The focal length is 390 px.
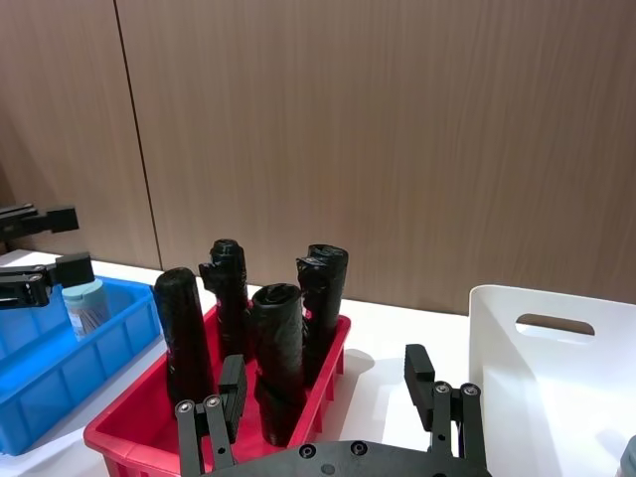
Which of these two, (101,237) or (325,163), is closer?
(325,163)

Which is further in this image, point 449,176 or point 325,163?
point 325,163

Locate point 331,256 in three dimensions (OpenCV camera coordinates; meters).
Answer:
(0.017, 0.019, 0.423)

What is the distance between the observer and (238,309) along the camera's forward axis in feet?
1.55

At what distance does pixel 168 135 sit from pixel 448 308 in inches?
21.19

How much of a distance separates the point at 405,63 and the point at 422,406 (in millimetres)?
476

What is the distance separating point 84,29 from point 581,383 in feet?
2.84

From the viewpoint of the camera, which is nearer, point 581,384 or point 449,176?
point 581,384

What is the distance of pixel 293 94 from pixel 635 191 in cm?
46.2

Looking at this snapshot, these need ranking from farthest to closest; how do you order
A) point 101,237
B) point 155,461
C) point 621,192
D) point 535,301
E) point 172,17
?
point 101,237 > point 172,17 > point 621,192 > point 535,301 > point 155,461

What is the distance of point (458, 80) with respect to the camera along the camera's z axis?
1.628 feet

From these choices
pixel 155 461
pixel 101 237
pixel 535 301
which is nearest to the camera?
pixel 155 461

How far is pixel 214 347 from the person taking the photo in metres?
0.49

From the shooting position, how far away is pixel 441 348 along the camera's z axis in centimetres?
53.6

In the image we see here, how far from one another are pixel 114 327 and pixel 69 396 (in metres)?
0.09

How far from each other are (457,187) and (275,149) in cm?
27.5

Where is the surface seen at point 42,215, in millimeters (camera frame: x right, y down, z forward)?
(-202, -18, 287)

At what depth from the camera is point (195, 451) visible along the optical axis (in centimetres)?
11.8

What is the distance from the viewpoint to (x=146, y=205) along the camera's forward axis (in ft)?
2.35

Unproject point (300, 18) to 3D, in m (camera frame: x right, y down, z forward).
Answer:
(-0.021, -0.300, 0.528)

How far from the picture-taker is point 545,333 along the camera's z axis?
0.56m

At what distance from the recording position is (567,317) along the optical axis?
0.43 metres

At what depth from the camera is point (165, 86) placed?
624 millimetres
